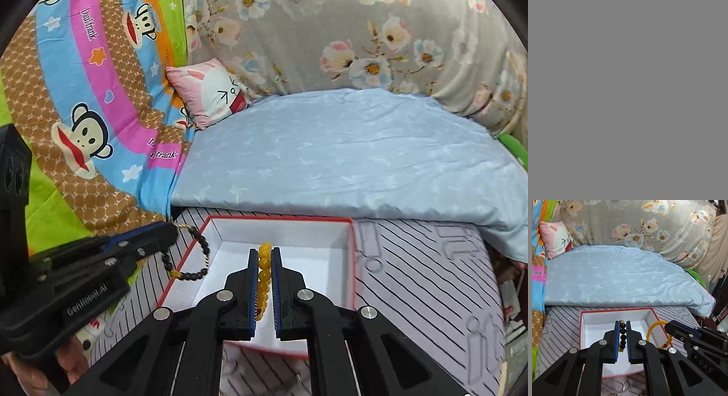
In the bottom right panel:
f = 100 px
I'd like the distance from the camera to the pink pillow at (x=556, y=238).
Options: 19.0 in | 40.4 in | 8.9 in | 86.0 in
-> 19.0 in
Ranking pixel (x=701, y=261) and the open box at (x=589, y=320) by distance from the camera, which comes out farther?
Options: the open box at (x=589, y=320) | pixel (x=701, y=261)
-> pixel (x=701, y=261)
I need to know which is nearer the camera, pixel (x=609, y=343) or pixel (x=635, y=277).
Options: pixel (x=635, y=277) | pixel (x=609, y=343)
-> pixel (x=609, y=343)
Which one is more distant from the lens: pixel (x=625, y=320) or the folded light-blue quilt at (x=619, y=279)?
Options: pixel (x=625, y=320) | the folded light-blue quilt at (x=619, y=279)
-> the folded light-blue quilt at (x=619, y=279)
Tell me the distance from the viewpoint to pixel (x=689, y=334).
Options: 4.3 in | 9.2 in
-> 4.3 in
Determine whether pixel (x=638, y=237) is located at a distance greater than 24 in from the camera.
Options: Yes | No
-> Yes
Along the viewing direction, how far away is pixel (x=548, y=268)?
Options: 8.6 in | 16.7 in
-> 16.7 in
